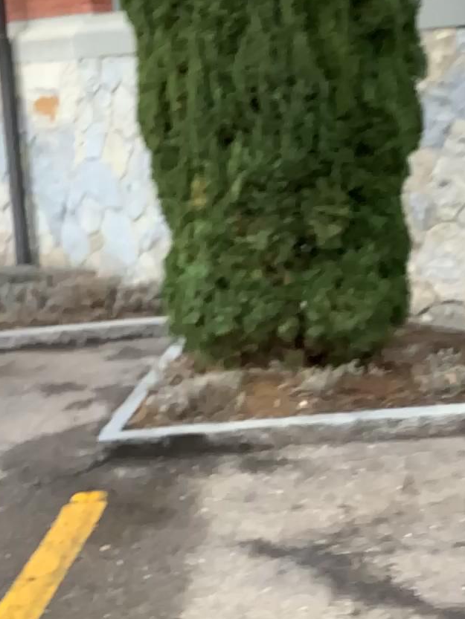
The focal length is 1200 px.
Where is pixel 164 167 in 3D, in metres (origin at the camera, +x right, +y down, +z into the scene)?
(-0.27, -0.58, 4.90)

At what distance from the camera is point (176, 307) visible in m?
4.98

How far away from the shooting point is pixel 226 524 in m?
3.90

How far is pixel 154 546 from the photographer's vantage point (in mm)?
3783

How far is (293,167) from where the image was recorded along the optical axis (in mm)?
4613

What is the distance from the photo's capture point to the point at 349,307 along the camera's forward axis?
482 cm

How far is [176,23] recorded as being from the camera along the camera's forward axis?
4.66 m

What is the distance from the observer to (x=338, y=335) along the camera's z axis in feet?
16.0

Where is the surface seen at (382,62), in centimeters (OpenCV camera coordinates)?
(60, -99, 469)

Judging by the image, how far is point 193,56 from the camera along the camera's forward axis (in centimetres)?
463

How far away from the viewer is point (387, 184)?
189 inches
